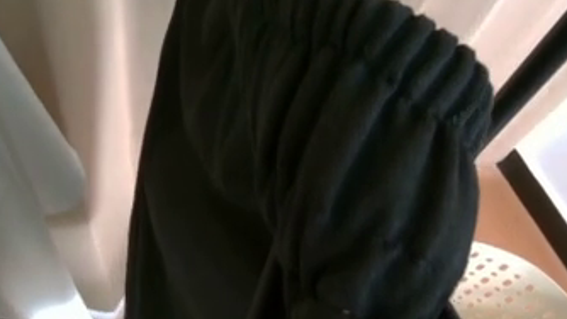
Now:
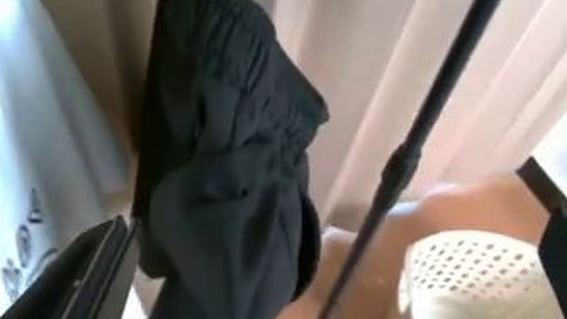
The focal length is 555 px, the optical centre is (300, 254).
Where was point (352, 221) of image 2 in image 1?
hidden
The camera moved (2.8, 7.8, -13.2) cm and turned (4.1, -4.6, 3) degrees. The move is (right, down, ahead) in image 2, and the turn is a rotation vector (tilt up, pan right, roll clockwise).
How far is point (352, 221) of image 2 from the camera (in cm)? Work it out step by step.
Same point in image 1: hidden, so can't triangulate
Depth by eye ≈ 133.3 cm
